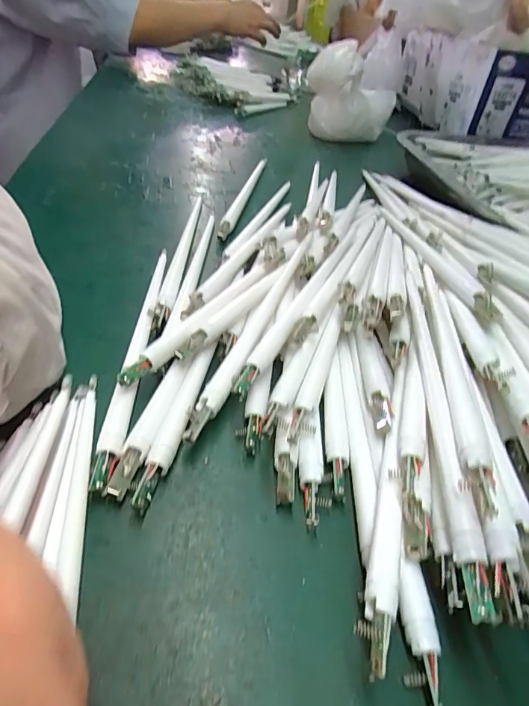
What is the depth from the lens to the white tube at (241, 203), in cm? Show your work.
Edges: (261, 159), (221, 240)
Physical span parallel to the image plane: about 8.9 cm
Apparent span = sqrt((261 - 221)^2 + (240 - 159)^2) = 90 px
Focal length: about 450 px
Distance from the camera = focal length * physical span / apparent span = 450 * 8.9 / 90 = 44.5 cm
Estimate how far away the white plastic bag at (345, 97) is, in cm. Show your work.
Edges: (351, 39), (351, 142)
Physical span parallel to the image plane: about 14.6 cm
Apparent span = 142 - 39 = 103 px
Distance from the camera = focal length * physical span / apparent span = 450 * 14.6 / 103 = 63.8 cm
